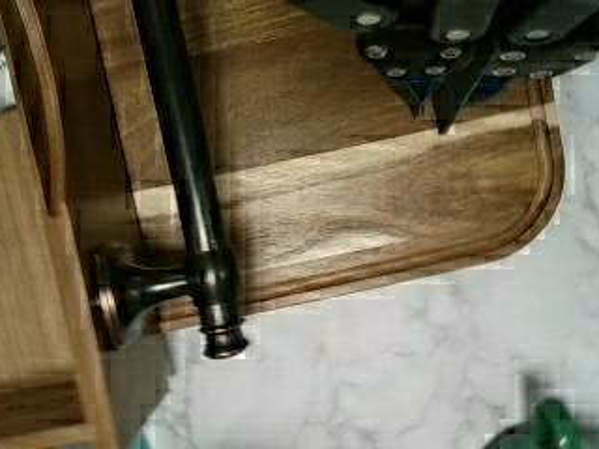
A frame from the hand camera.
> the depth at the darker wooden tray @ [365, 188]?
The distance between the lens and the darker wooden tray @ [365, 188] is 35.7 centimetres.
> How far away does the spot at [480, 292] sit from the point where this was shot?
As far as I can tell, the spot at [480, 292] is 37.5 centimetres from the camera.
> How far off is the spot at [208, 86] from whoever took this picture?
The range from the camera to the spot at [208, 86] is 35.6 centimetres.
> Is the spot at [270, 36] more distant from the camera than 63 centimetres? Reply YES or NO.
NO
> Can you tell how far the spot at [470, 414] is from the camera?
The picture puts the spot at [470, 414] at a depth of 38.3 centimetres.
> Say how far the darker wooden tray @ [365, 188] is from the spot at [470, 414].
The distance from the darker wooden tray @ [365, 188] to the spot at [470, 414] is 16.8 centimetres.
